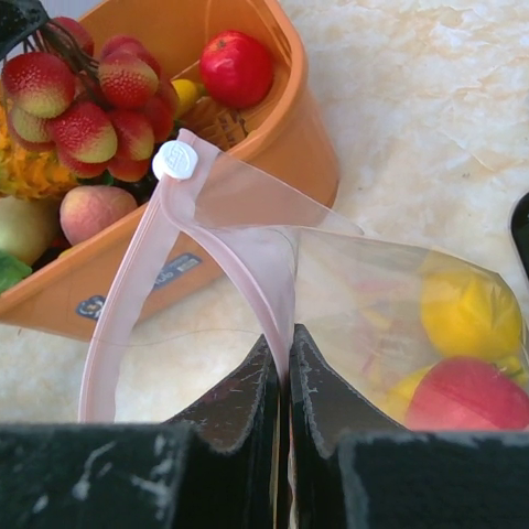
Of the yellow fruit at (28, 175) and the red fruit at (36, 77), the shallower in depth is the red fruit.
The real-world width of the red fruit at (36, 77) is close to 1.6 inches.
